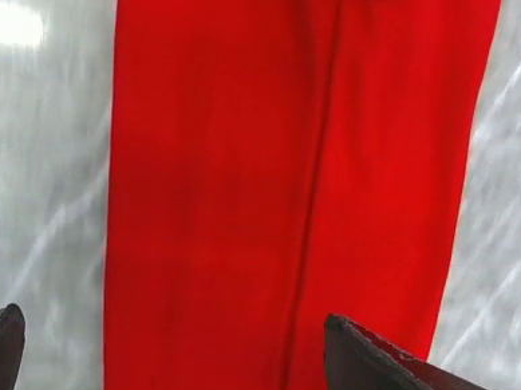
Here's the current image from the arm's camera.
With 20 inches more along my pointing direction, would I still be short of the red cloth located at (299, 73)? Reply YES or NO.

NO

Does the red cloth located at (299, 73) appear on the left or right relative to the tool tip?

right

